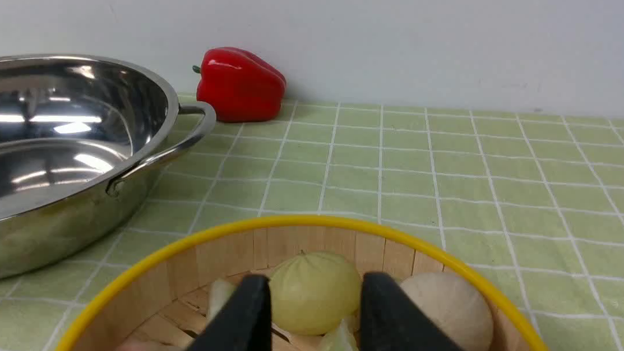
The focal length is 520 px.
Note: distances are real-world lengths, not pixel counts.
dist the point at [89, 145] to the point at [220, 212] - 5.5 inches.
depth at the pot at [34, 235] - 11.2 inches.
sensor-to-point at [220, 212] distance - 14.4 inches.
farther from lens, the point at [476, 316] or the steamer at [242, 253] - The steamer at [242, 253].
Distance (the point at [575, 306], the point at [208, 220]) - 9.0 inches.
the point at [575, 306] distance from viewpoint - 11.7 inches.
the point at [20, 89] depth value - 16.5 inches.
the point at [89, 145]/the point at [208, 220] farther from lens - The point at [89, 145].
